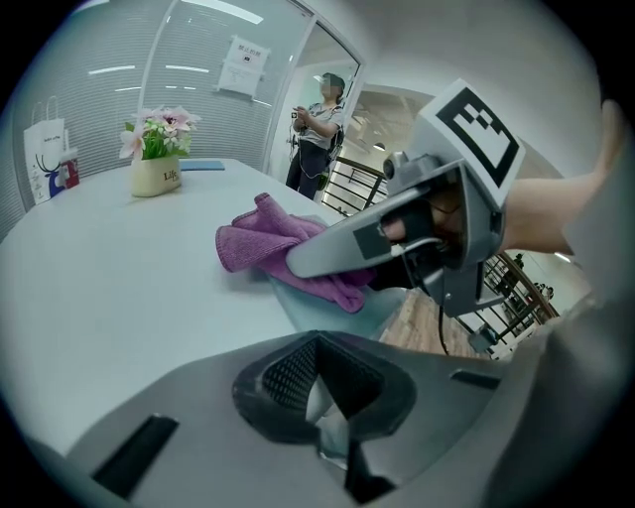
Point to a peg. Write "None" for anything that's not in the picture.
None
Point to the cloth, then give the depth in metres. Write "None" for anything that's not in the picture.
x=267, y=242, 0.123 m
